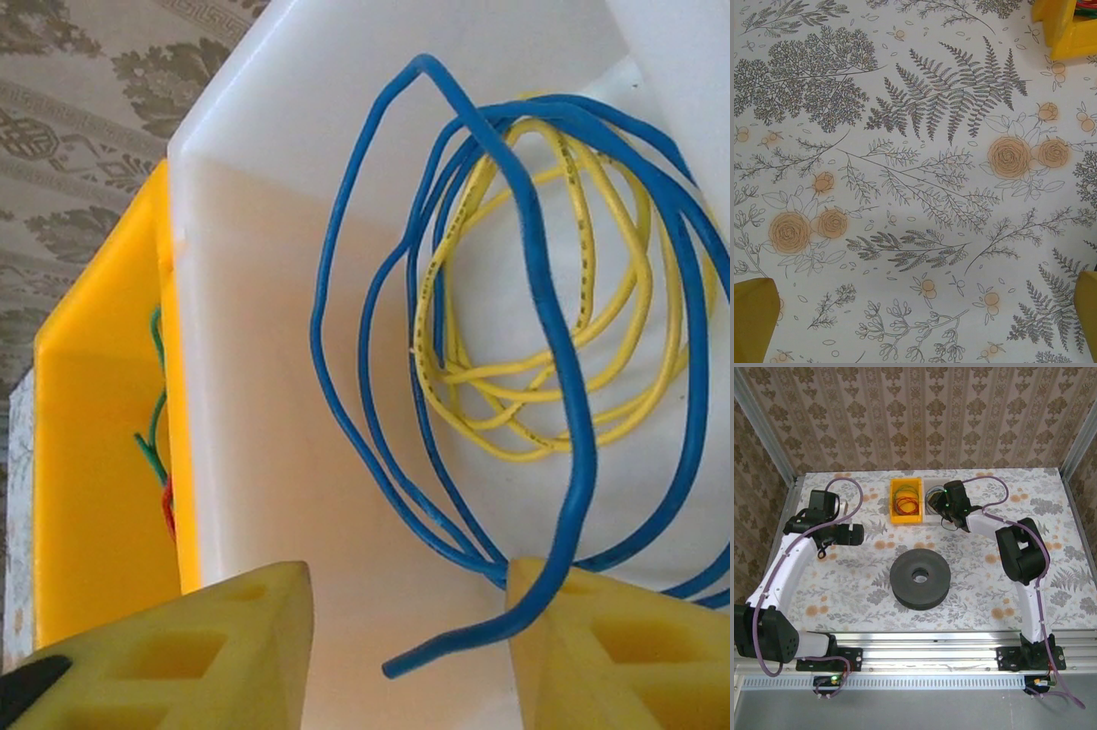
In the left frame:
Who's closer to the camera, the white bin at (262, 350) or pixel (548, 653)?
pixel (548, 653)

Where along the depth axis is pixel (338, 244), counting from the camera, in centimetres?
18 centimetres

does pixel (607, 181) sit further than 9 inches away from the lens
nope

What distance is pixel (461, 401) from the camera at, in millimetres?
172 millimetres

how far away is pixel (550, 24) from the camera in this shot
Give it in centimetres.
13 centimetres

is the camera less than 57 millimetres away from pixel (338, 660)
nope

